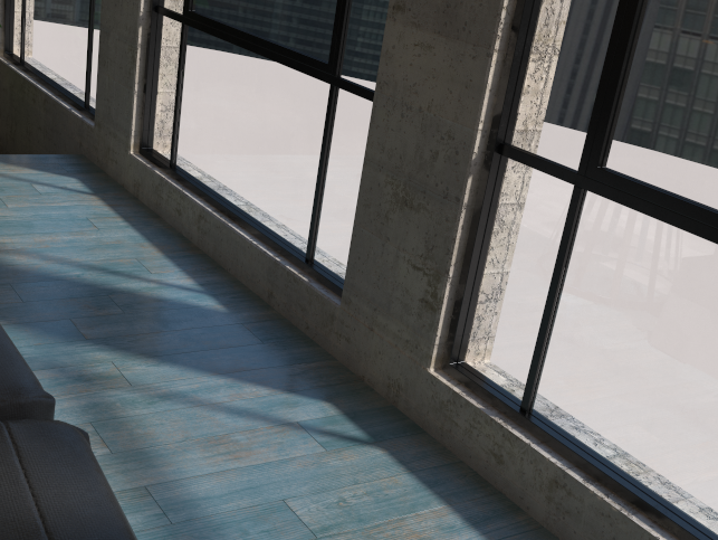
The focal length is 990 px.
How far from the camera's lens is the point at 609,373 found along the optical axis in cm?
231

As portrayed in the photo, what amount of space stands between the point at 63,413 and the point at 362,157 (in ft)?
3.88

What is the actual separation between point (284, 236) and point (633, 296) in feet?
5.08

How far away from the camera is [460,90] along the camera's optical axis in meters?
2.57

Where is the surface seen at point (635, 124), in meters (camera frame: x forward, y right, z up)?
(2.20, 0.61, 0.32)

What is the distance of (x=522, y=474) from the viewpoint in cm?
246

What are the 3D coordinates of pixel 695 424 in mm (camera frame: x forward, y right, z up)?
(2119, 714, -328)

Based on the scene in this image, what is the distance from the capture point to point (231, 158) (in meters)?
3.79

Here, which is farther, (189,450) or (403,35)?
(403,35)

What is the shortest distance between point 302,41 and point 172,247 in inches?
40.3

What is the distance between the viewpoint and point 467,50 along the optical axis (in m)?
2.54

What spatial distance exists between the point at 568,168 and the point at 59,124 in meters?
3.56

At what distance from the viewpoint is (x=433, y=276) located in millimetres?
2701

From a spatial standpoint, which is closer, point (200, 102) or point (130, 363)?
point (130, 363)

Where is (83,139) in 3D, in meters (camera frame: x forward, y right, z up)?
(4.93, -1.38, 0.65)

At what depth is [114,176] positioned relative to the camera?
15.1 feet

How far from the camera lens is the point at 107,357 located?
2893 millimetres

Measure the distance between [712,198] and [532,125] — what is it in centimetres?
55

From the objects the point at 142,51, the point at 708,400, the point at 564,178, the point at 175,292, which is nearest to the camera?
the point at 708,400

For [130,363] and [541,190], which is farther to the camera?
[130,363]

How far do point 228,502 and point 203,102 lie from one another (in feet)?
6.82

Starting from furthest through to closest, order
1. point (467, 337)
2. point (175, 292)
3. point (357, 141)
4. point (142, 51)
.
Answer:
1. point (142, 51)
2. point (175, 292)
3. point (357, 141)
4. point (467, 337)

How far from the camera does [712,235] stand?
2.05 meters
